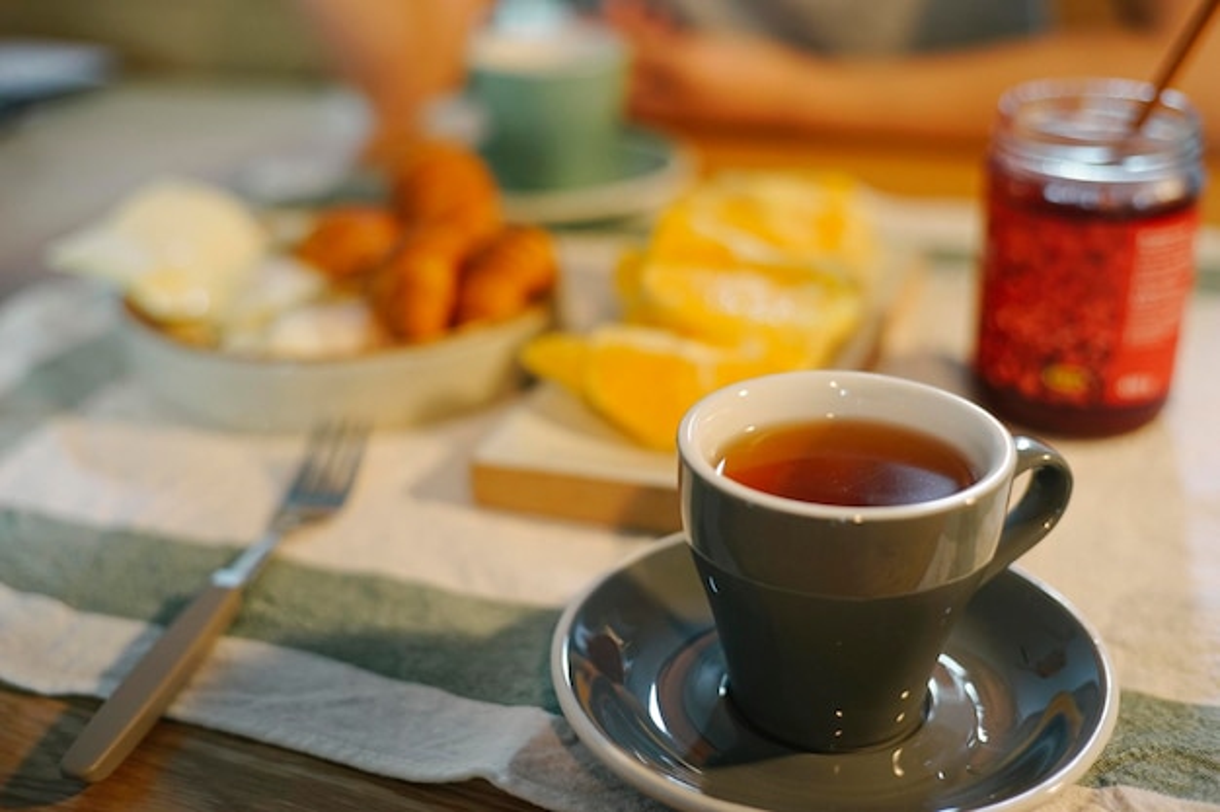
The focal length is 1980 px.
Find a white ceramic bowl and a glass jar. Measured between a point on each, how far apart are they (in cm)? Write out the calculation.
White ceramic bowl: pixel (332, 382), depth ≈ 69.8 cm
Glass jar: pixel (1088, 256), depth ≈ 64.2 cm
Difference across the image ≈ 25.6 cm
Depth difference = 69.8 - 64.2 = 5.6 cm
Total distance = √(difference across the image² + depth difference²) = √(25.6² + 5.6²) = 26.2 cm
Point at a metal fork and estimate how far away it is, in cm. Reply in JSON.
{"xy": [213, 610], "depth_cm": 58.2}
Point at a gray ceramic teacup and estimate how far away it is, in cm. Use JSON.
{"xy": [850, 565], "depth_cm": 49.3}
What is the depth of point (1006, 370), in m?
0.676
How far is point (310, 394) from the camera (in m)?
0.700
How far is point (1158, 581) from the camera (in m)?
0.599
